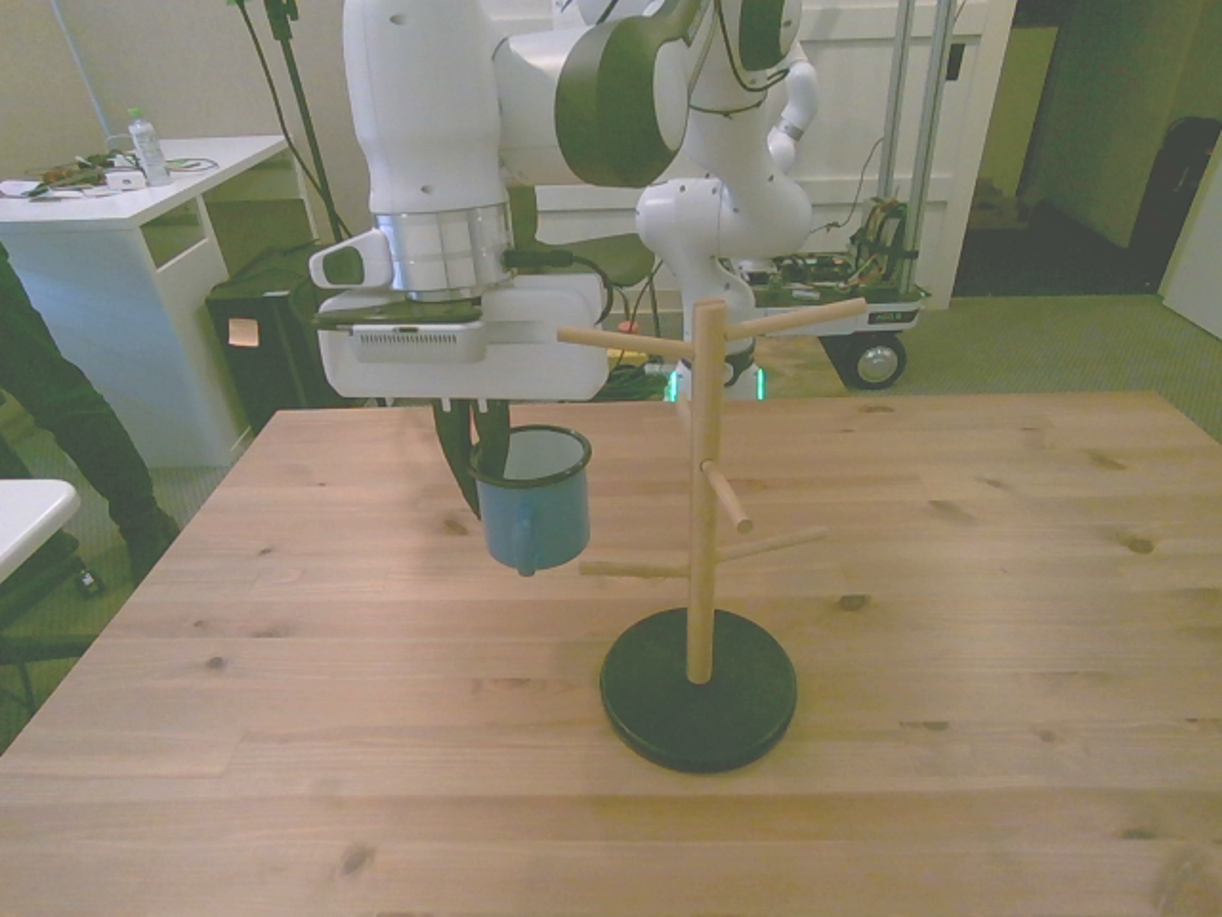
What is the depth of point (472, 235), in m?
0.447
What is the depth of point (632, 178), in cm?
47.5
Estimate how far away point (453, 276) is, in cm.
45.1
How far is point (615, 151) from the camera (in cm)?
45.3
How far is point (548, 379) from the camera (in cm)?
48.8
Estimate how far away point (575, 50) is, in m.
0.444
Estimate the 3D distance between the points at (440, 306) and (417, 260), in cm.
3.4
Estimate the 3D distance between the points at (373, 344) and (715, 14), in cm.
36.9
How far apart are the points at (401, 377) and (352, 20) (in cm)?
21.3
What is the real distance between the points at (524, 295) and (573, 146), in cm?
9.7
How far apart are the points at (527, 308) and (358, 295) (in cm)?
11.4
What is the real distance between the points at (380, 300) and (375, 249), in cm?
3.7
